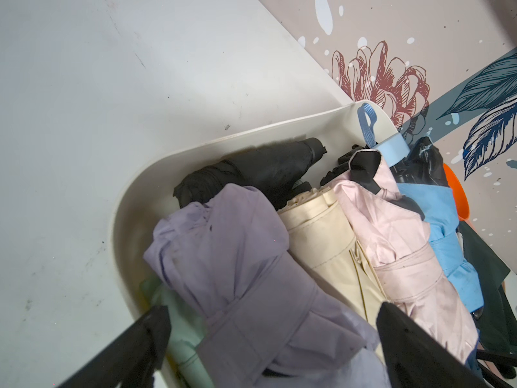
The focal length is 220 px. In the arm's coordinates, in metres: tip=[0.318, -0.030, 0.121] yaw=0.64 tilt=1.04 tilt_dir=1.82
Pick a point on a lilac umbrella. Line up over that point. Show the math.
Lilac umbrella: at (237, 269)
Spot straight below the gripper: (258, 311)
Offset right in the picture ≈ -0.013 m
Offset up in the picture ≈ 0.017 m
Picture right, in the arm's axes = (cos(yaw), sin(yaw)) = (cos(0.64), sin(0.64)) = (0.802, 0.597)
Picture up, in the arm's axes = (-sin(yaw), cos(yaw)) = (-0.597, 0.802)
Move = offset right * picture right + offset up * picture up = -0.013 * (0.802, 0.597) + 0.017 * (-0.597, 0.802) = (-0.021, 0.006) m
Goal = tip + move = (0.318, -0.030) + (-0.021, 0.006) = (0.297, -0.024) m
Length of the move = sqrt((-0.021)^2 + 0.006^2) = 0.022 m
Lined up before moving (within 0.02 m)? 0.022 >= 0.02, so no
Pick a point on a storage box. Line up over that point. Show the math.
Storage box: at (203, 147)
Spot straight below the gripper: (258, 311)
Offset right in the picture ≈ -0.034 m
Offset up in the picture ≈ 0.090 m
Picture right, in the arm's axes = (cos(yaw), sin(yaw)) = (cos(0.64), sin(0.64)) = (0.802, 0.597)
Picture up, in the arm's axes = (-sin(yaw), cos(yaw)) = (-0.597, 0.802)
Move = offset right * picture right + offset up * picture up = -0.034 * (0.802, 0.597) + 0.090 * (-0.597, 0.802) = (-0.081, 0.052) m
Goal = tip + move = (0.318, -0.030) + (-0.081, 0.052) = (0.237, 0.022) m
Length of the move = sqrt((-0.081)^2 + 0.052^2) = 0.096 m
Lined up before moving (within 0.02 m)? 0.096 >= 0.02, so no
